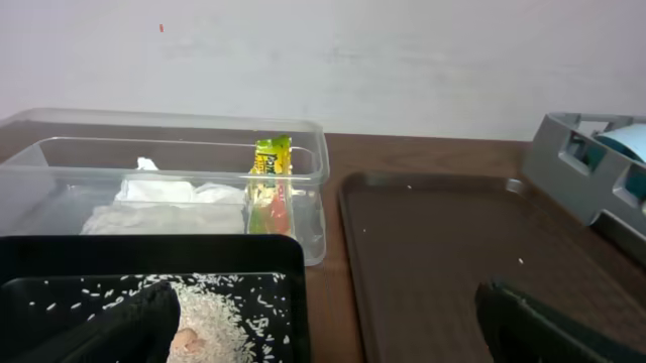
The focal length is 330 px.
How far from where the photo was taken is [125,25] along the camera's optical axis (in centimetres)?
50.5

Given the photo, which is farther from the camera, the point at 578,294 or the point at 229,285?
the point at 578,294

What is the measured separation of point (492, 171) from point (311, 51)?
36.0 cm

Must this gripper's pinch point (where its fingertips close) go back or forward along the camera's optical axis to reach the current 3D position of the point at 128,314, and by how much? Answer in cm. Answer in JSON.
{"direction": "back", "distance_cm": 2.2}

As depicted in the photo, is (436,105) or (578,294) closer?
(578,294)

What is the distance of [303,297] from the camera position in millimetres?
270

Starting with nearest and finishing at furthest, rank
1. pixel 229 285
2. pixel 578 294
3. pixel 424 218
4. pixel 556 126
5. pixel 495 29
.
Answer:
pixel 229 285, pixel 578 294, pixel 424 218, pixel 556 126, pixel 495 29

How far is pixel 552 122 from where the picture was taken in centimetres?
48.9

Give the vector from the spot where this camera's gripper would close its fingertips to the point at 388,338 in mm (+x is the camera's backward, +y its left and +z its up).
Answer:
(-171, -52, -94)

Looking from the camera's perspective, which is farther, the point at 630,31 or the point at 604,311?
the point at 630,31

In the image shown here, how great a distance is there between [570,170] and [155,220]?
52.5 cm

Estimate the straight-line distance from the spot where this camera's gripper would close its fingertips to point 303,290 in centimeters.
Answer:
18.7

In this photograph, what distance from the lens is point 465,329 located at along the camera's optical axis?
0.281 metres

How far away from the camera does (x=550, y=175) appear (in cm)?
48.5

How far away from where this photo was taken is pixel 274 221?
346 mm

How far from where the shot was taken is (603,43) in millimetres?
582

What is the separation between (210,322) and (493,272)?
28.0cm

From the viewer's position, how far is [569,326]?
0.214ft

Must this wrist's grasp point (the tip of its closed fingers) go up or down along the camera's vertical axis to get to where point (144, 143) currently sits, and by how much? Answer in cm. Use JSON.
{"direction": "up", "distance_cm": 8.0}

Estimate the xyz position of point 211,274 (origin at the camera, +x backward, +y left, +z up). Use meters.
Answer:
(-0.308, 0.107, -0.087)

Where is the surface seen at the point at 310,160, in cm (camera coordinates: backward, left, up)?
(-38.6, 1.7, 2.5)

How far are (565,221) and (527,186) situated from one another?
73mm

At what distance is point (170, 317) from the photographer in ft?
0.300

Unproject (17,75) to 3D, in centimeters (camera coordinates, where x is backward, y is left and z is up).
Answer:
(-52.7, 49.9, 17.4)

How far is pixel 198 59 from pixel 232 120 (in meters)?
0.111

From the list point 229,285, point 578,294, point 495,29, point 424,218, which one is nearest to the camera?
point 229,285

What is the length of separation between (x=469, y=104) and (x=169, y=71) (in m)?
0.541
